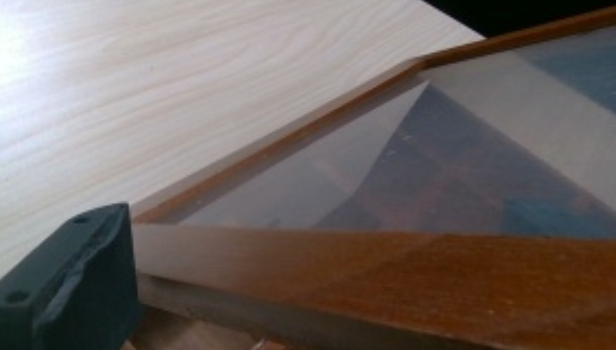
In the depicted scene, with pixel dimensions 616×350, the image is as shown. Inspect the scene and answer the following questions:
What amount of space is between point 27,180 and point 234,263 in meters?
0.190

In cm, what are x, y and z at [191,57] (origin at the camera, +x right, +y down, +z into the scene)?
(-9.0, -8.9, 35.9)

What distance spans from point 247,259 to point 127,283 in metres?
0.026

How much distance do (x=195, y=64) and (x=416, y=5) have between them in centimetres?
31.7

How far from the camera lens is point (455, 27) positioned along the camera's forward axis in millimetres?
554

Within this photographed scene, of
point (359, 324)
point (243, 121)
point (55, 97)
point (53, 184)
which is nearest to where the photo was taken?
point (359, 324)

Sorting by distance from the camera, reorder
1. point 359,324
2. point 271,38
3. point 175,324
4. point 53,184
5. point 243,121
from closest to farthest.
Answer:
point 359,324 → point 175,324 → point 53,184 → point 243,121 → point 271,38

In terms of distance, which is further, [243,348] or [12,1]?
[12,1]

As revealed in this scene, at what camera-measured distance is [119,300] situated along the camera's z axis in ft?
0.273

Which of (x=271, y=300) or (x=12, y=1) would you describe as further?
(x=12, y=1)

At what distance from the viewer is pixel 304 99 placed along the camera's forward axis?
366 millimetres

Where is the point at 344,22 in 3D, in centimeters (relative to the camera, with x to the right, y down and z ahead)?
(3.4, -14.9, 47.9)

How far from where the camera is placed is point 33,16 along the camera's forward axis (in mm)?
335

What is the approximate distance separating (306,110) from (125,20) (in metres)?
0.160

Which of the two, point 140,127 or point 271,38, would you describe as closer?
point 140,127

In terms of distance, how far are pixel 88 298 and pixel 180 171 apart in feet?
0.679

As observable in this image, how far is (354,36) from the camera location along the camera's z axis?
1.527ft

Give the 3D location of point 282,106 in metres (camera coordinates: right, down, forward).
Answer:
(-0.019, -0.050, 0.352)

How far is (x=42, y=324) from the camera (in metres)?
0.063

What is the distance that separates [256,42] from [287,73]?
0.147 ft

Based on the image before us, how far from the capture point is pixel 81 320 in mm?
72

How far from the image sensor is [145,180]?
0.262 m

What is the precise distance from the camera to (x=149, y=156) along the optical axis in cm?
27.6
